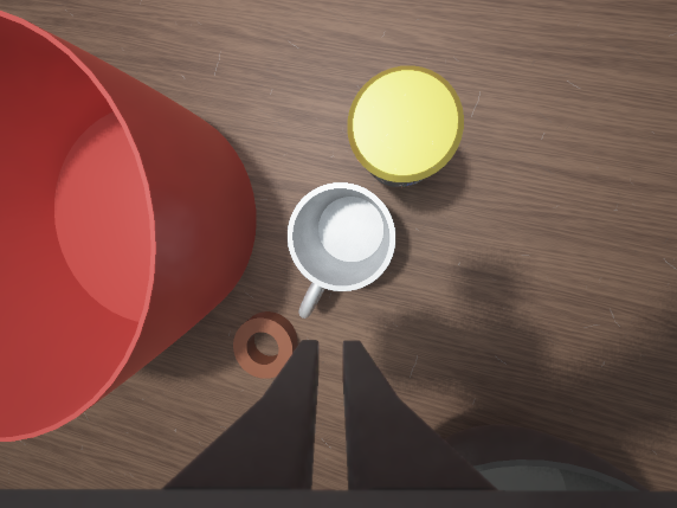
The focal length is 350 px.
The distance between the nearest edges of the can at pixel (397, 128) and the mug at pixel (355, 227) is 0.4 inches.
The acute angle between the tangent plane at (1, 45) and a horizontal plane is 87 deg.
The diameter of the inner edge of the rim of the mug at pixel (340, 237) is 2.9 inches.
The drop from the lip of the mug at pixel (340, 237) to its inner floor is 2.6 inches.
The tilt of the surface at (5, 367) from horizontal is 87 deg.
